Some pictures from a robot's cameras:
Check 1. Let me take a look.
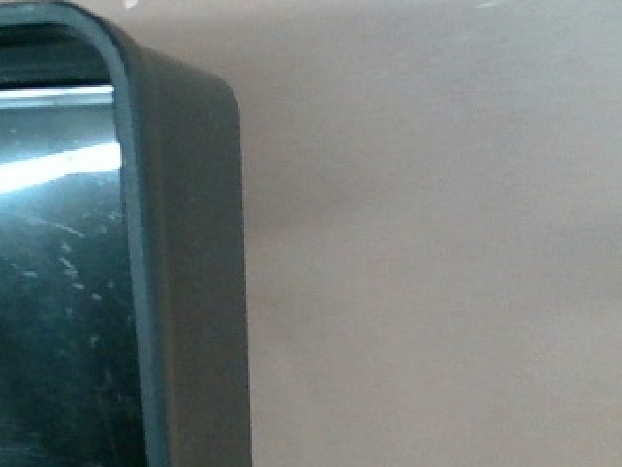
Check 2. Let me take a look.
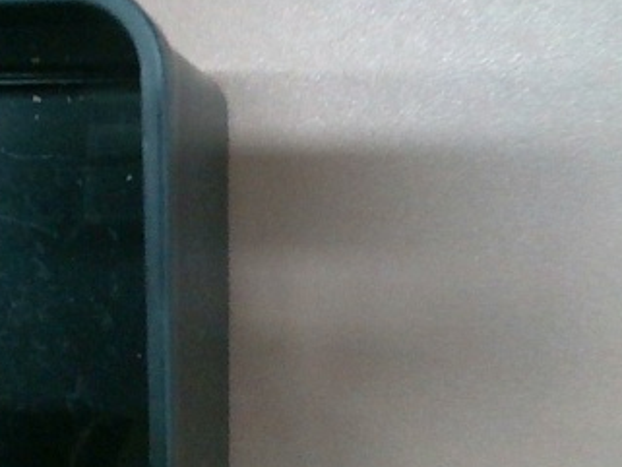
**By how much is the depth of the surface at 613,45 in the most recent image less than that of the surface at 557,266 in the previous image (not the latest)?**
4.9 in

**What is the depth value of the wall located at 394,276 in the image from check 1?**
13.1 in

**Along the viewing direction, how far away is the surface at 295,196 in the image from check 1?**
12.7 in

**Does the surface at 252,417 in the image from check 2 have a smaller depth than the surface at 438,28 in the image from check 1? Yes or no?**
Yes

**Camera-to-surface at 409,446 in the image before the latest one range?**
13.9 in

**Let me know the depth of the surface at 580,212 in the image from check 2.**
8.5 in

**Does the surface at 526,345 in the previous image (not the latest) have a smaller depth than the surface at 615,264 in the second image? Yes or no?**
No

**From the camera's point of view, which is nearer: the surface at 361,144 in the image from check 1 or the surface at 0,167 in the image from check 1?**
The surface at 0,167 in the image from check 1

